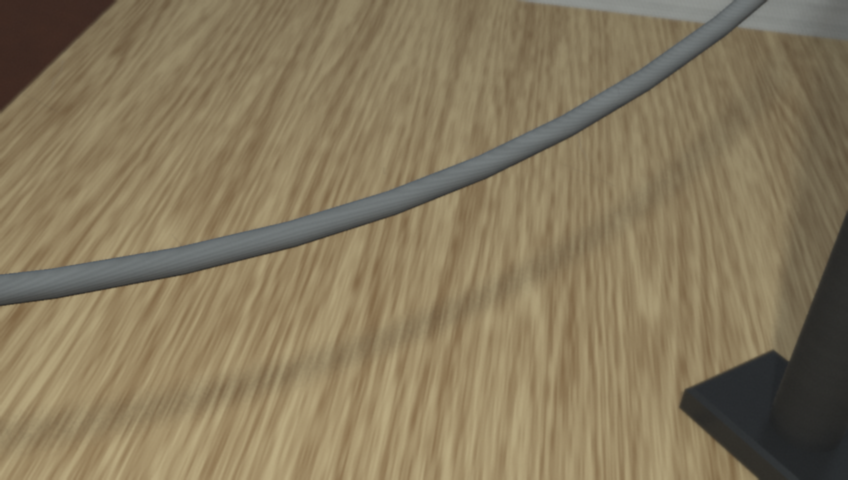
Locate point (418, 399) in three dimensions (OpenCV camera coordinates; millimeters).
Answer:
(-2, 68, 425)

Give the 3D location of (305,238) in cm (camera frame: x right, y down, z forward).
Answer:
(-2.4, 0.0, 20.1)

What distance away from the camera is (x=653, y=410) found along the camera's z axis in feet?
1.41

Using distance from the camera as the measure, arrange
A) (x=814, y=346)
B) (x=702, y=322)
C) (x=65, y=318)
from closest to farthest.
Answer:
(x=814, y=346)
(x=65, y=318)
(x=702, y=322)

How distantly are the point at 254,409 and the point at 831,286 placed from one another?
0.757ft

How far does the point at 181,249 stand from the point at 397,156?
0.41 meters

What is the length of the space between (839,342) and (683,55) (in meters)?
0.18

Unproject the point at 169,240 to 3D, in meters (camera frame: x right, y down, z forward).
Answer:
(-0.129, 0.000, 0.505)

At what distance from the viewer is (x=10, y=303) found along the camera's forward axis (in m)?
0.17

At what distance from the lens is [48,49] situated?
2.17 m

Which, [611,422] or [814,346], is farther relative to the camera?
[611,422]

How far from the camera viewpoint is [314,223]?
0.661ft

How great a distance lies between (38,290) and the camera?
173 millimetres

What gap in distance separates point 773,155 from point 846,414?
0.902 ft

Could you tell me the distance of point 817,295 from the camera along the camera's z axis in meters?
0.37

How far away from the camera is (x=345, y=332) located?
45.7 centimetres

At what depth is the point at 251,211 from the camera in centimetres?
53.1

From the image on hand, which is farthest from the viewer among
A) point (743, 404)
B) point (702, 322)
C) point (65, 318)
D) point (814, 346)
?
point (702, 322)

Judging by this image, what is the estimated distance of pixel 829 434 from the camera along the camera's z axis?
0.39 meters

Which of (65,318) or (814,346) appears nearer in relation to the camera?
(814,346)

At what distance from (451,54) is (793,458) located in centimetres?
40.8
